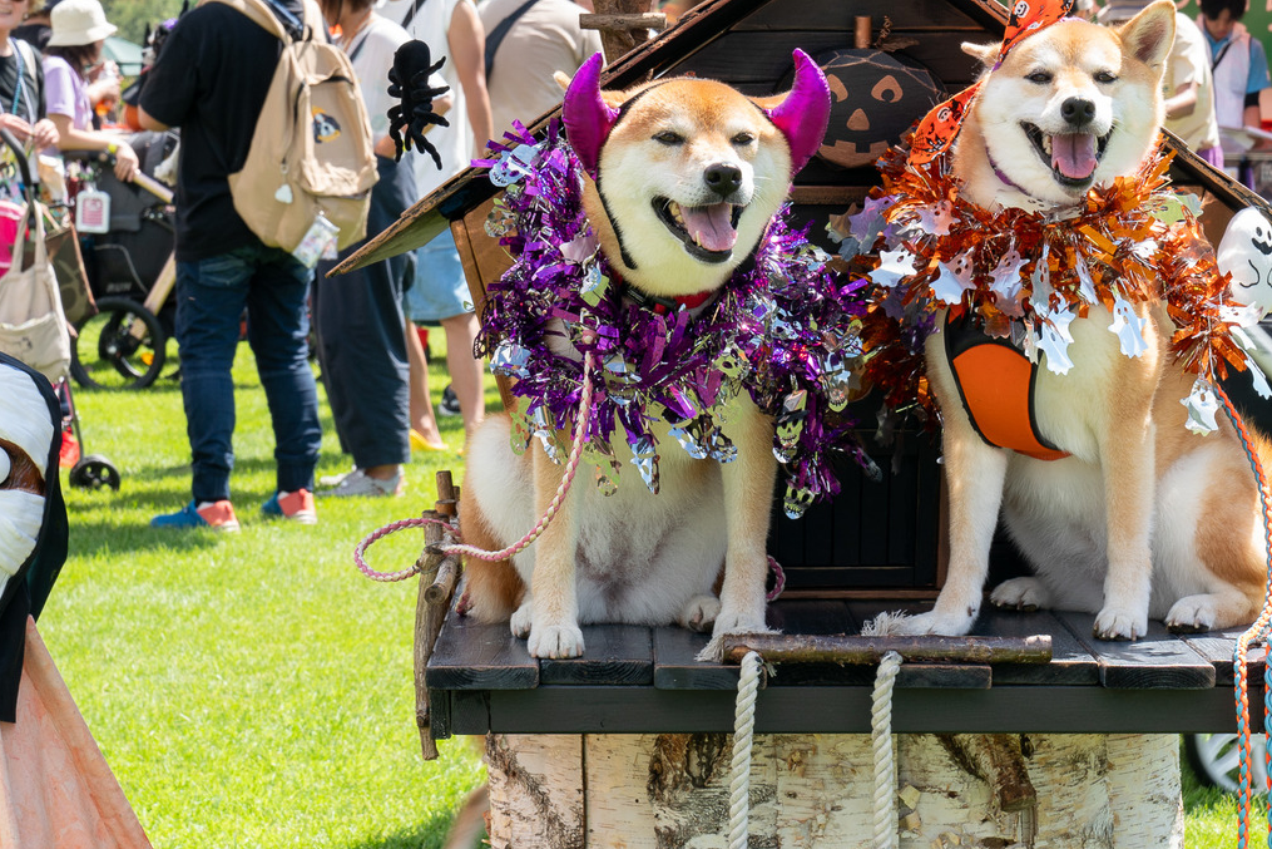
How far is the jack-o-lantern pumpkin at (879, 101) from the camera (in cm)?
238.9
